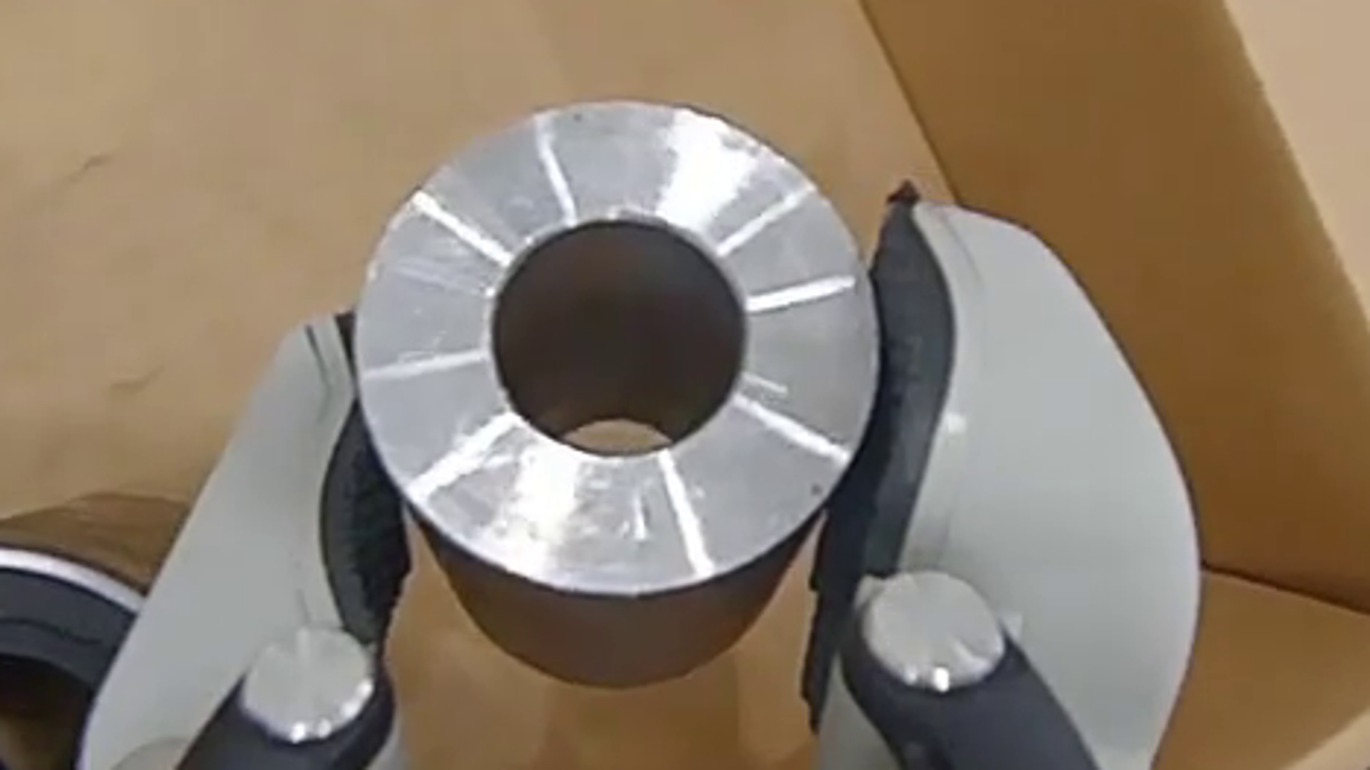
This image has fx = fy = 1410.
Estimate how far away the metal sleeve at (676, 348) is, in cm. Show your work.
True size ~ 4.0 cm
Endpoints: (411, 512), (855, 239)
Size in the image = sqrt((855 - 411)**2 + (512 - 239)**2) = 521 px
Depth = focal length * true size / size in the image = 1410 * 4.0 / 521 = 10.8 cm
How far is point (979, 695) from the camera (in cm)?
8.5
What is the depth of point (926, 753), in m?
0.083
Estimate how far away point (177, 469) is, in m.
0.183
